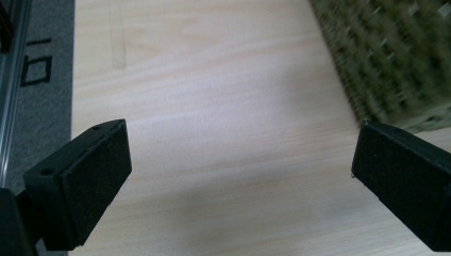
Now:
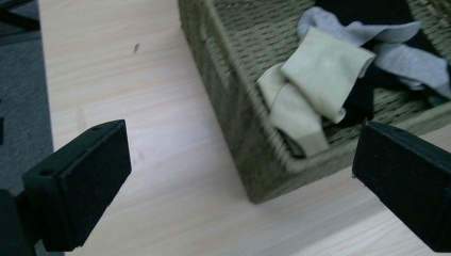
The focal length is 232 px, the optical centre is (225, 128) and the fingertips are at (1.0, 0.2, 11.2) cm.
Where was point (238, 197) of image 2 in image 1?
[344, 126]
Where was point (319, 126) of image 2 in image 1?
out of view
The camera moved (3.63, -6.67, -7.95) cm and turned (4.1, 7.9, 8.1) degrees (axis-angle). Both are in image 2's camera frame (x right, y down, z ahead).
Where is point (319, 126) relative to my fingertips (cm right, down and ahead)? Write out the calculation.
Same point in image 1: out of view, so can't triangulate
Estimated depth ≈ 24.0 cm
Right of the camera = (x − centre x) × depth ÷ focal length = (319 − 225) × 24.0 ÷ 232 = 9.7 cm
Down from the camera = (y − centre y) × depth ÷ focal length = (126 − 128) × 24.0 ÷ 232 = -0.2 cm
Offset = (right, down, depth) − fingertips = (9.7, -0.2, 24.0) − (1.0, 0.2, 11.2) = (8.7, -0.4, 12.8) cm
Between the fingers? no
